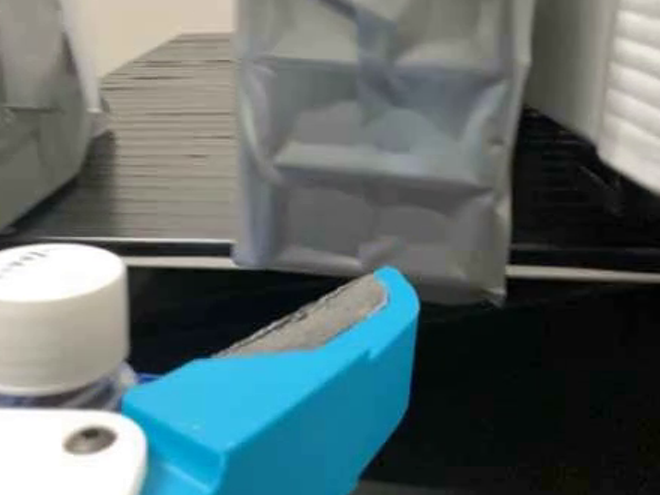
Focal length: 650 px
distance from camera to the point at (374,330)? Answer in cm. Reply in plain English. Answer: Around 9.6 centimetres.
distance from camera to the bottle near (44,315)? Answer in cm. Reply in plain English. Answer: Around 15.4 centimetres.
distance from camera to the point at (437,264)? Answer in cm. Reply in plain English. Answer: Around 22.3 centimetres.
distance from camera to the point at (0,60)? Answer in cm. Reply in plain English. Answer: Around 26.2 centimetres.
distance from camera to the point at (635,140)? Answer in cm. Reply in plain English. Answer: Around 18.9 centimetres.
